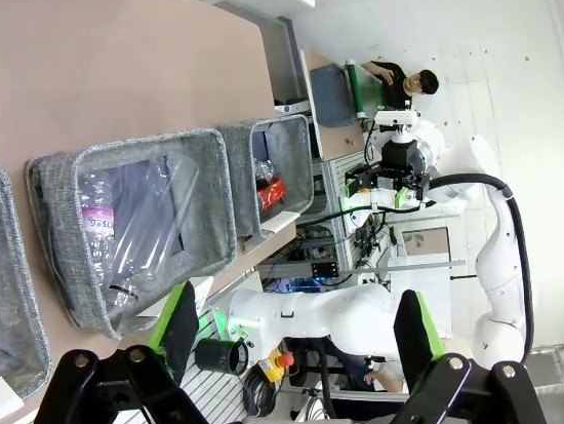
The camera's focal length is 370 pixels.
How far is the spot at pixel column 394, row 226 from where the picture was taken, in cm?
The spot at pixel column 394, row 226 sits about 195.9 centimeters away.

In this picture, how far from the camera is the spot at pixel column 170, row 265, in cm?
About 52.0 centimeters from the camera.

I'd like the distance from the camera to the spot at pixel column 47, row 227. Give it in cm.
The spot at pixel column 47, row 227 sits about 33.9 centimeters away.

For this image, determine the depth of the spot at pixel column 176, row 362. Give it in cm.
Estimated at 10.9 centimeters.

